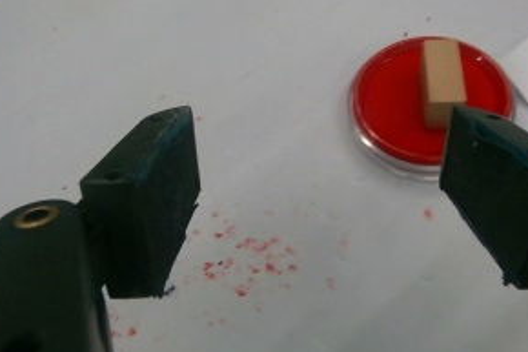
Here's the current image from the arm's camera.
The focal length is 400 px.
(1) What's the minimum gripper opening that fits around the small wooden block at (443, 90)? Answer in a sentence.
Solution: To fit around the small wooden block at (443, 90), the fingers should spread 0.017m.
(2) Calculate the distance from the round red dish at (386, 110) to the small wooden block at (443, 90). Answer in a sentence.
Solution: The direct distance between the round red dish at (386, 110) and the small wooden block at (443, 90) works out to 0.034m.
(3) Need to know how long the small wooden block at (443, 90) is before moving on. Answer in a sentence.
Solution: Judging from the image, the small wooden block at (443, 90) is about 0.040m long.
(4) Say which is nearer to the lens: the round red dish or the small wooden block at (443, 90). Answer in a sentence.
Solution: In the comparison between the round red dish and the small wooden block at (443, 90), the closer to the camera is the small wooden block.
